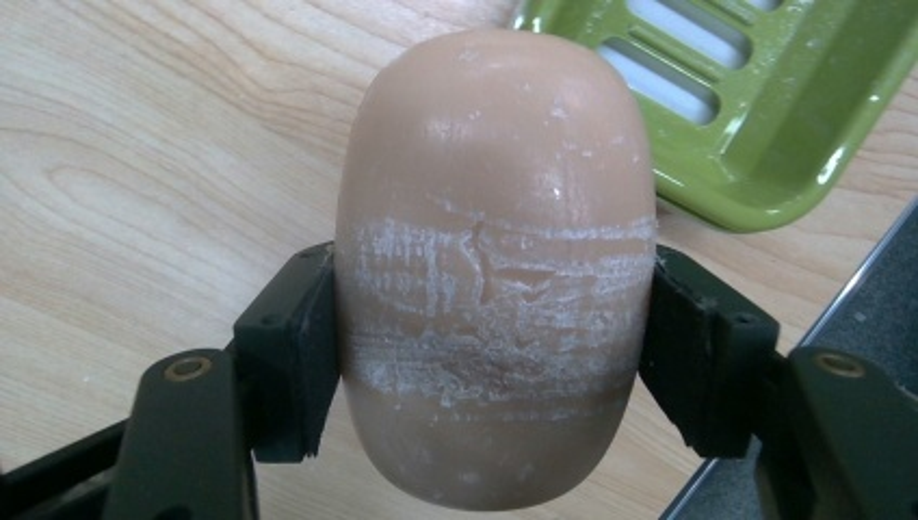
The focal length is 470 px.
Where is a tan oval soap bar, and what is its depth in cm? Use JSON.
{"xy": [494, 235], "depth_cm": 6.8}
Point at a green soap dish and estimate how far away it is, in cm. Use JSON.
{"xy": [763, 79], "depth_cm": 14.1}
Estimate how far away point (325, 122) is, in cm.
14.5
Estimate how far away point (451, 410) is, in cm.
7.6
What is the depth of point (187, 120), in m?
0.143
